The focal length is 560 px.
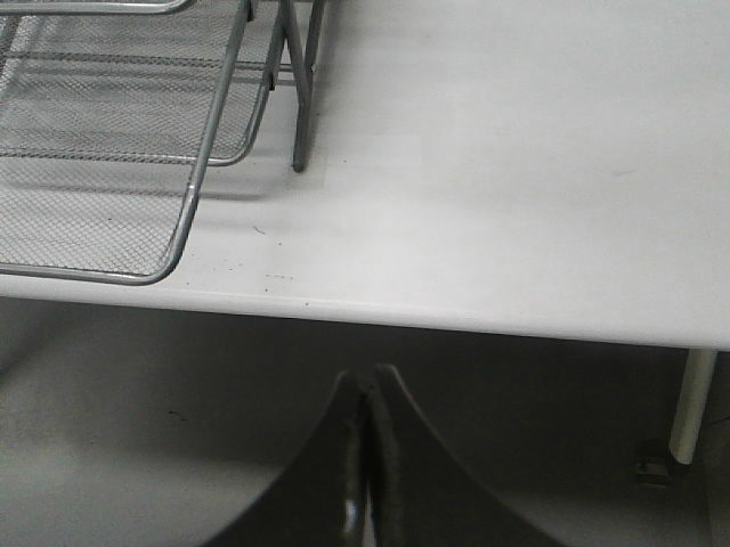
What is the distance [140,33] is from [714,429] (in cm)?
94.4

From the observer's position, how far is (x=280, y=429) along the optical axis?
108.8 centimetres

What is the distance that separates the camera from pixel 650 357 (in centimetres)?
105.9

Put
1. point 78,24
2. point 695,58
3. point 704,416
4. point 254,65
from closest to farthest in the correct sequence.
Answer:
point 254,65 < point 695,58 < point 78,24 < point 704,416

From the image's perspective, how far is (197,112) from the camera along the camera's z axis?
468mm

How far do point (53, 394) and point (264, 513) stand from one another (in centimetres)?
129.3

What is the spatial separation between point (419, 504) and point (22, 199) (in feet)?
1.590

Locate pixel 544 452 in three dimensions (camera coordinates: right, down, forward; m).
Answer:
(0.328, 0.345, 1.012)

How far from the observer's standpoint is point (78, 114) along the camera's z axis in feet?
1.571

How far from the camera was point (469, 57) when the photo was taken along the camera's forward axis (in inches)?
18.93

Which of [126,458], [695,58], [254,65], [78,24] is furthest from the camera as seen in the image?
[126,458]

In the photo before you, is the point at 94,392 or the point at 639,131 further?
the point at 94,392

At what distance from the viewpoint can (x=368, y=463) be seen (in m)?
0.088

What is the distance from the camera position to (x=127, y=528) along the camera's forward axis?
104.1cm

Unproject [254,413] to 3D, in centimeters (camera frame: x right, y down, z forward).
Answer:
(-20.9, 30.0, 110.6)

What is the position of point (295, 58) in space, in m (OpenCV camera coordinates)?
(-0.049, -0.152, 0.424)

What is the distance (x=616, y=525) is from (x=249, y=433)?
669 millimetres

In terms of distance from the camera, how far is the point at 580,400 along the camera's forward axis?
1.042m

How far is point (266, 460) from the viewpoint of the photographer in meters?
1.067

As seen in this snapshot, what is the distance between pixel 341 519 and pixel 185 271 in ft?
1.232

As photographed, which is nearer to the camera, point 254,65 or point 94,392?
point 254,65

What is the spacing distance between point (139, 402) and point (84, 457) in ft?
0.458
